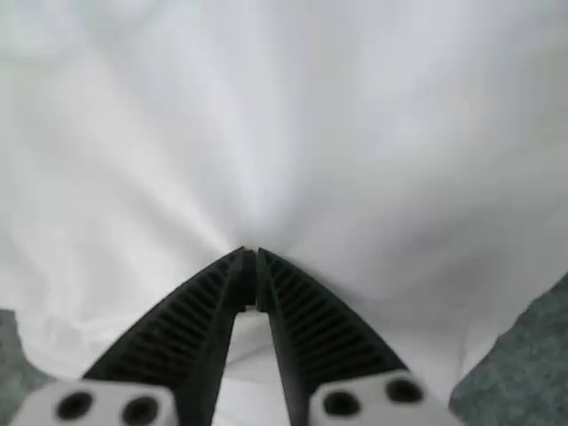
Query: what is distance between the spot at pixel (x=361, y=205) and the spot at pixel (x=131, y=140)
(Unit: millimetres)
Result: Somewhere around 70 mm.
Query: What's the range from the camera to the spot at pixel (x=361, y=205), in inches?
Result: 4.8 in from the camera.
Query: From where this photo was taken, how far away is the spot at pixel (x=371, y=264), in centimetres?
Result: 12.9 cm, roughly.
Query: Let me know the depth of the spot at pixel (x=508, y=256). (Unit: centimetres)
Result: About 12.6 cm.
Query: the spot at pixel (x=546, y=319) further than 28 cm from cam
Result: No.
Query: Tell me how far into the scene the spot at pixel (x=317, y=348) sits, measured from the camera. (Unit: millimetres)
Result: It's roughly 91 mm from the lens.
